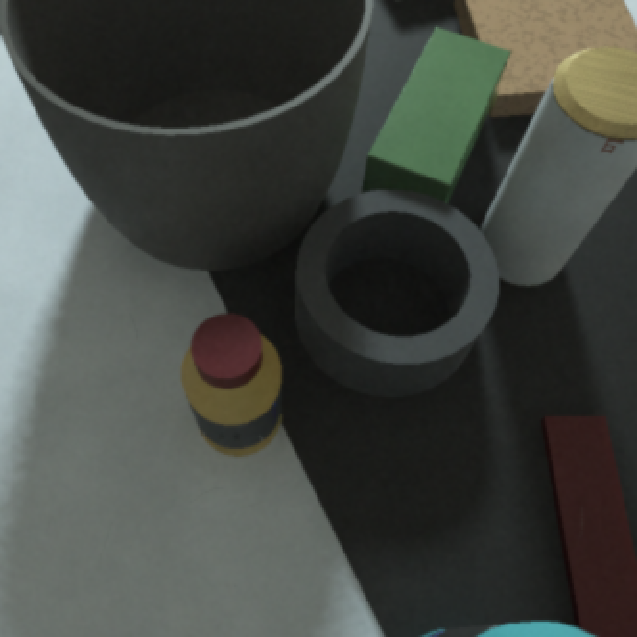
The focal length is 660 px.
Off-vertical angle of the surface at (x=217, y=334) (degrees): 90
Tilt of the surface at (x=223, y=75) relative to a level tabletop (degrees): 75
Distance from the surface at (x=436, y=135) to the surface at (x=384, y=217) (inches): 2
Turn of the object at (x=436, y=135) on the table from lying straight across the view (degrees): 66
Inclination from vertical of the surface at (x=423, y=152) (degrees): 90
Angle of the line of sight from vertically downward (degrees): 27
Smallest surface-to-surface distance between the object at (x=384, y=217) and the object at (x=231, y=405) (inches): 1
